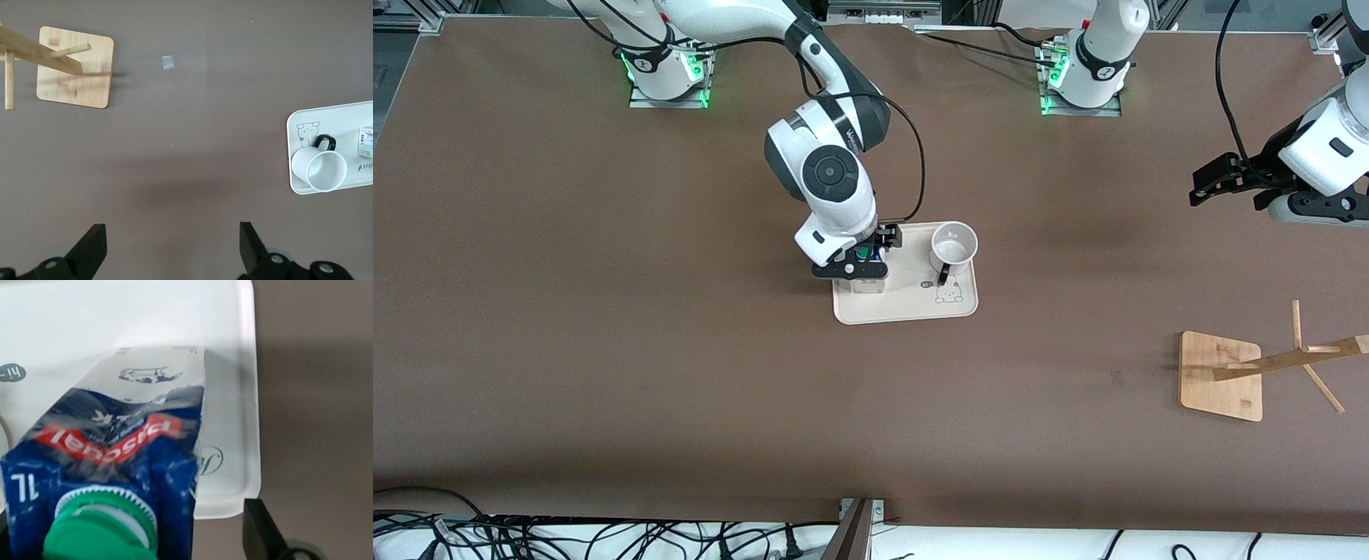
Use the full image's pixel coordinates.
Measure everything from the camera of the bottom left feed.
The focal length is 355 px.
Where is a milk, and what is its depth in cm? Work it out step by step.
Location: (112, 477)
Endpoints: (1, 471), (197, 471)
Span in the image = 197 - 1 = 196 px
Real span ≈ 5.6 cm
Depth = focal length × real span / span in the image = 355 × 5.6 / 196 = 10.1 cm
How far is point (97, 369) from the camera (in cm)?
21.8
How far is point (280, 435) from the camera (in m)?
0.295
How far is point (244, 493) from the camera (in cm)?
30.5
